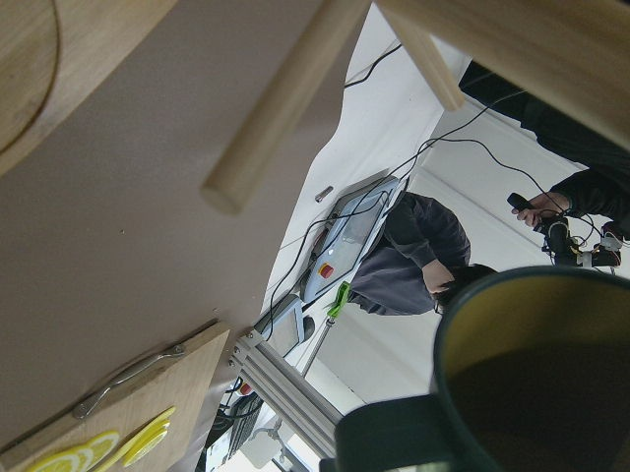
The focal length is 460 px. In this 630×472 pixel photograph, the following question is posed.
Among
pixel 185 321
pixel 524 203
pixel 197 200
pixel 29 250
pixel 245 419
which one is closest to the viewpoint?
pixel 29 250

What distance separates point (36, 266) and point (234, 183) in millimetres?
233

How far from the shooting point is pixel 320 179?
0.764m

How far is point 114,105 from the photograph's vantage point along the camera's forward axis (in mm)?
240

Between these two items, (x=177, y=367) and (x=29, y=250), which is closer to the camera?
(x=29, y=250)

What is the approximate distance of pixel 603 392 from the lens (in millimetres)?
147

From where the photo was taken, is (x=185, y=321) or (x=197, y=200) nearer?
(x=197, y=200)

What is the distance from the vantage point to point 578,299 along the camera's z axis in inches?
5.44

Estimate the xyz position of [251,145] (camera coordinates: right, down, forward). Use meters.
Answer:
(-0.013, -0.019, 0.095)

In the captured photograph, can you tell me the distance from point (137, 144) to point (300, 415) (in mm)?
419

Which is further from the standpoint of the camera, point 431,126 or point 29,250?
point 431,126

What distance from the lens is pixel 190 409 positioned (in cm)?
60.0

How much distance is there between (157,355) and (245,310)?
5.47 inches

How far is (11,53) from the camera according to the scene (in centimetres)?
17.9

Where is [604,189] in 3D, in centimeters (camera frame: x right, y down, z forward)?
(78.8, -13.5, 124.4)

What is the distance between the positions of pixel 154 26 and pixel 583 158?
4.167 ft

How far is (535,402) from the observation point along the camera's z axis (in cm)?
16.0

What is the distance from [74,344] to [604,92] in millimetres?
365

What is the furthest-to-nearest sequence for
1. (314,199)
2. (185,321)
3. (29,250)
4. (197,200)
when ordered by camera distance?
(314,199) > (185,321) > (197,200) > (29,250)

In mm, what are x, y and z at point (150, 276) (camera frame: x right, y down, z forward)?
(-132, 30, 365)

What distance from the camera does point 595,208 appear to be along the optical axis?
1.250 metres

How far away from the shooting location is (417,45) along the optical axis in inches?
6.20
